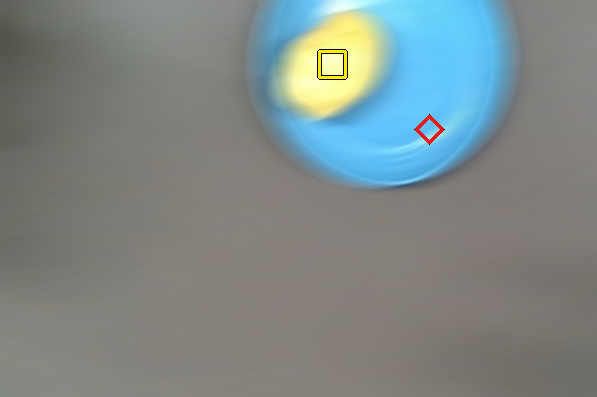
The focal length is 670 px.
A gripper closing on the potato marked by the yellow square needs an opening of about 2.5 in.
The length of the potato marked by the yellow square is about 3.5 in.
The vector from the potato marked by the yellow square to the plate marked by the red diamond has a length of 4.0 in.
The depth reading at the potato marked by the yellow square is 19.8 in.
